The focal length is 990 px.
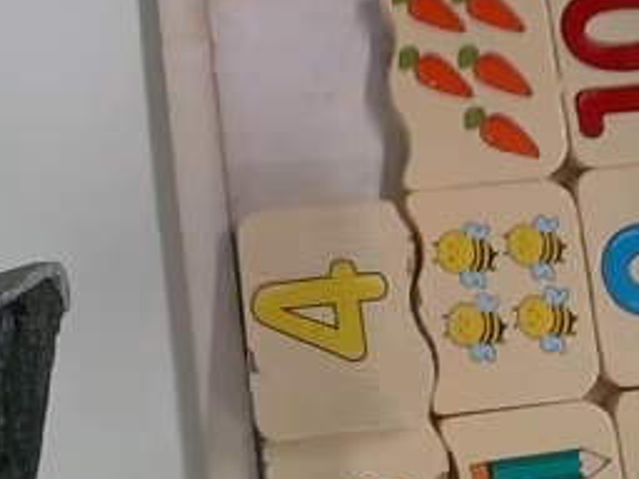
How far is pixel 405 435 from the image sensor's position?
155 mm

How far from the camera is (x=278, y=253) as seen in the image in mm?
159

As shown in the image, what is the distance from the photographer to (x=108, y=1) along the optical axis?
164mm

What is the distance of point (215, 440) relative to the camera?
156 millimetres

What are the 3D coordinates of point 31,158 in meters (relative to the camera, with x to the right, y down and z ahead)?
(-0.048, -0.013, 0.161)

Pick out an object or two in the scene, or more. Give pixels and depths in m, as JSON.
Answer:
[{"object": "puzzle board", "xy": [223, 420], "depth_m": 0.156}]

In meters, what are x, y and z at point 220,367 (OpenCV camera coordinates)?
(-0.016, 0.020, 0.157)

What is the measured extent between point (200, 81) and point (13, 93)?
0.03m

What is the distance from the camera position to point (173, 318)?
159 mm

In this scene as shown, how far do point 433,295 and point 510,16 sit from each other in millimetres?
49

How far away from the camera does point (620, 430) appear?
0.16 meters

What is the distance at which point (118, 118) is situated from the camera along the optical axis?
162 millimetres

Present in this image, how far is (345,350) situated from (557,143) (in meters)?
0.05

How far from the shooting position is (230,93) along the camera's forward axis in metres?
0.16
